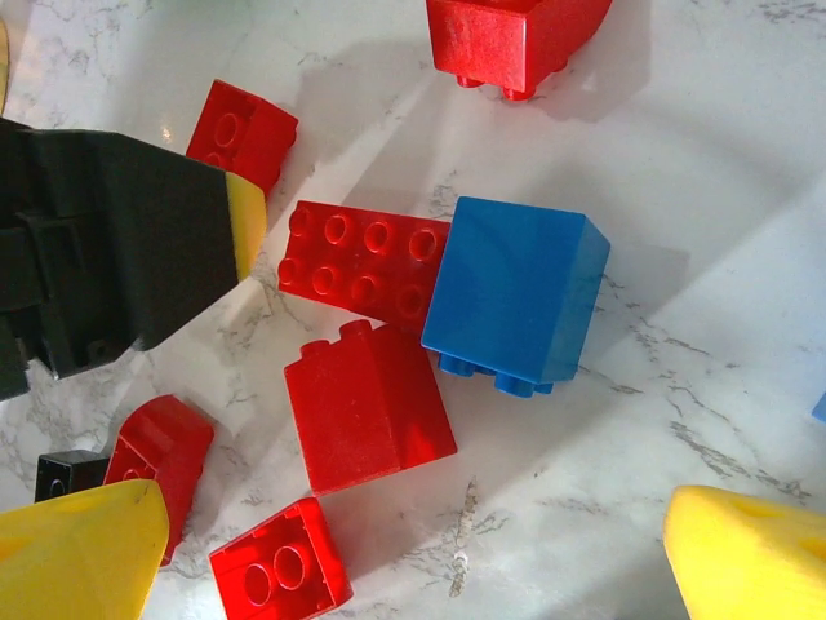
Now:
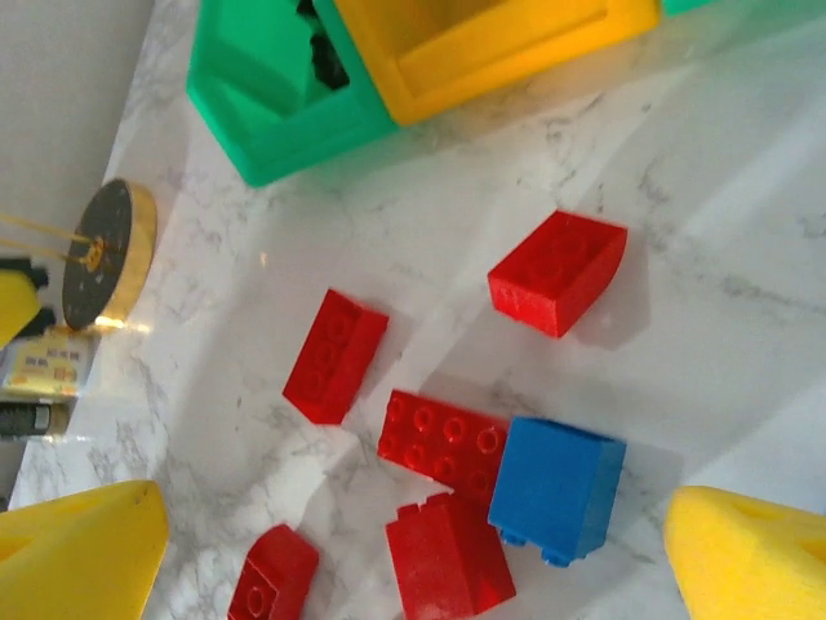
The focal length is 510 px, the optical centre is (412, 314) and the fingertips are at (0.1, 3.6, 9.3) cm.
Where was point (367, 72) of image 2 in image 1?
out of view
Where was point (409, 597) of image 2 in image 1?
[315, 454]
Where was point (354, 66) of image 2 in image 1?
out of view
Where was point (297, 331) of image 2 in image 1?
[178, 145]
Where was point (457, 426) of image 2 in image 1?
[382, 232]
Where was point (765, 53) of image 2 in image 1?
out of view
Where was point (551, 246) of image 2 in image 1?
out of view
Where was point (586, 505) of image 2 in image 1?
[559, 306]
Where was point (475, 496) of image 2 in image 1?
[405, 320]
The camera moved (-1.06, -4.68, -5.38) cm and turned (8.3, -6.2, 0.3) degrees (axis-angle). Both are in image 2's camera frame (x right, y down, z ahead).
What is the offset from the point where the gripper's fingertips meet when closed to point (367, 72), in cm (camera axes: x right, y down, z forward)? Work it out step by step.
Same point in image 1: out of view, so can't triangulate
Depth by eye ~ 24.0 cm
Right of the camera = (x - centre x) * depth / focal length = (367 - 412) * 24.0 / 510 = -2.1 cm
Down from the camera = (y - centre y) * depth / focal length = (72 - 314) * 24.0 / 510 = -11.4 cm
From the fingertips = (right, down, depth) - fingertips = (-2.1, -11.4, 24.0) - (0.1, 3.6, 9.3) = (-2.2, -15.0, 14.7) cm
Would the fingertips close on that exact spot? no
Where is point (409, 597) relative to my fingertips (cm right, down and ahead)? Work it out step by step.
Same point in image 1: (315, 454)
Lens distortion: small
With the camera's turn undone = (315, 454) rotated by (-8.3, 6.2, -0.3) degrees = (369, 535)
Parallax in y = 535 - 597 = -62 px
Pixels from centre = 535 - 314 = 221 px
Depth = (focal length * move down - pixels from centre * move ahead) / parallax = (510 * (-4.68) - 221 * (-5.38)) / (-62) = (-2386.8 - (-1188.98)) / (-62) = -1197.82 / (-62) = 19.3 cm
Right of the camera = (x - centre x) * depth / focal length = (409 - 412) * 19.3 / 510 = -0.1 cm
Down from the camera = (y - centre y) * depth / focal length = (597 - 314) * 19.3 / 510 = 10.7 cm
From the fingertips = (right, down, depth) - fingertips = (-0.1, 10.7, 19.3) - (0.1, 3.6, 9.3) = (-0.2, 7.1, 10.0) cm
Would the fingertips close on that exact spot? no
